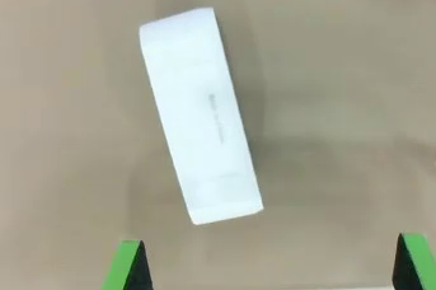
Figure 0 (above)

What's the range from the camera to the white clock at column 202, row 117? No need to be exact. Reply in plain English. Relative to the camera, the white clock at column 202, row 117 sits at a depth of 27cm.
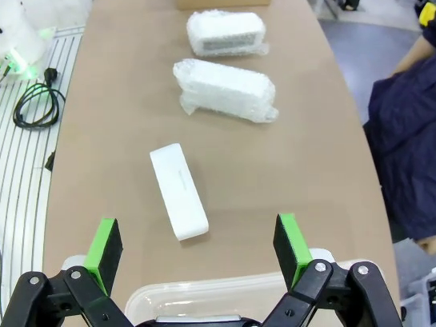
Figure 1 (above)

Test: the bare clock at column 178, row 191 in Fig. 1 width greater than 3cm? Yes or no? Yes.
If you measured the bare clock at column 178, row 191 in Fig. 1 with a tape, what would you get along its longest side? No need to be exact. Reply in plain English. The maximum extent of the bare clock at column 178, row 191 in Fig. 1 is roughly 14cm.
